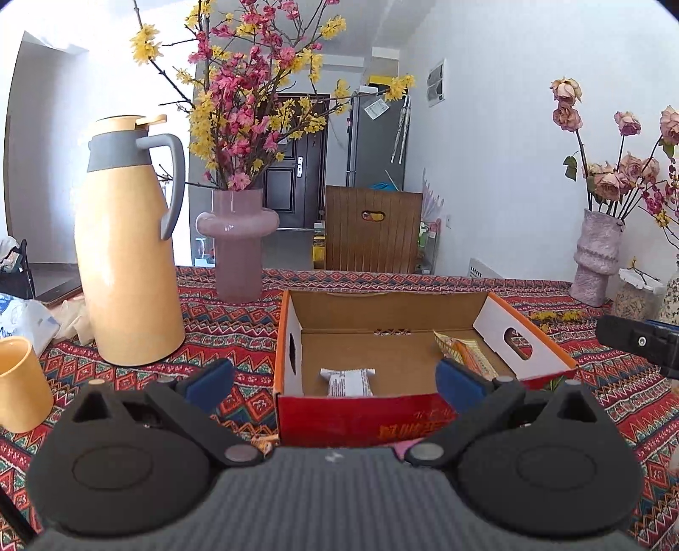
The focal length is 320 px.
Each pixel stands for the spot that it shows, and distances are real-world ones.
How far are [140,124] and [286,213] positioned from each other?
4.631 m

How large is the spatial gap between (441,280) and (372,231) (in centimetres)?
57.8

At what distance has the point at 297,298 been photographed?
0.447 m

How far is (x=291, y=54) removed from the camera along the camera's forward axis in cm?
40.4

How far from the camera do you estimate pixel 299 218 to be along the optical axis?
482.6cm

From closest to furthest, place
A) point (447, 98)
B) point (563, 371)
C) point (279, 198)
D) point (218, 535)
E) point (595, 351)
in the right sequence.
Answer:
point (218, 535) → point (563, 371) → point (595, 351) → point (447, 98) → point (279, 198)

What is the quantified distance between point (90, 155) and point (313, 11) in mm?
3386

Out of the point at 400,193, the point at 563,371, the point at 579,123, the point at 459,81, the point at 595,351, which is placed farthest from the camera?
the point at 459,81

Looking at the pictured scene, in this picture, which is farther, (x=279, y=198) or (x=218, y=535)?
(x=279, y=198)

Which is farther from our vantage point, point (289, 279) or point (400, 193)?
point (400, 193)

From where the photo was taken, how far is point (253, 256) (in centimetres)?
54.9

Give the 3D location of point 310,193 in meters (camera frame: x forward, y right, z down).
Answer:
(4.708, -0.377, -1.363)

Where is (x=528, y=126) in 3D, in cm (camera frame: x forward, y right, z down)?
(104.6, 82.0, -66.3)

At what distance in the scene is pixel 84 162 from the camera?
2228 mm

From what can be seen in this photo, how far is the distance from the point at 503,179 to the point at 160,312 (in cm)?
148.9

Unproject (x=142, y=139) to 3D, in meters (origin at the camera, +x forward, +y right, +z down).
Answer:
(0.291, -0.223, -0.167)

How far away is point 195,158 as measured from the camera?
2.547m

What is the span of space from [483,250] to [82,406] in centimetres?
169.3

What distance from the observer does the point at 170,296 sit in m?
0.376

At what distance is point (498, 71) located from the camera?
1183 mm

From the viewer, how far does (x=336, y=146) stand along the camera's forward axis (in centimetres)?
441.9

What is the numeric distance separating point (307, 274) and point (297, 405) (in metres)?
0.492

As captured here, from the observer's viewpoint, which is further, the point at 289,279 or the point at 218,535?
the point at 289,279
